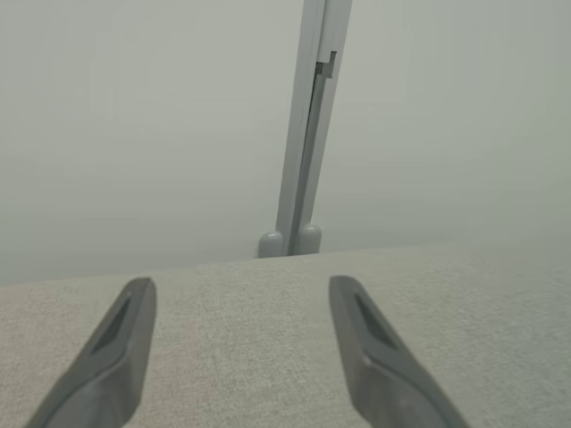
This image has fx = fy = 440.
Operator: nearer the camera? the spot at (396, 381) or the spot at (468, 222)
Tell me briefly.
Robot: That would be the spot at (396, 381).
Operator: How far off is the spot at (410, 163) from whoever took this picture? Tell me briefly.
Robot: 0.746 m.
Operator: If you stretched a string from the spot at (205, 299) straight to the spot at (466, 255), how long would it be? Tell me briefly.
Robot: It comes to 0.262 m.
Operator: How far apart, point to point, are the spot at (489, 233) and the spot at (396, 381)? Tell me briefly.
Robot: 0.894 m or so.
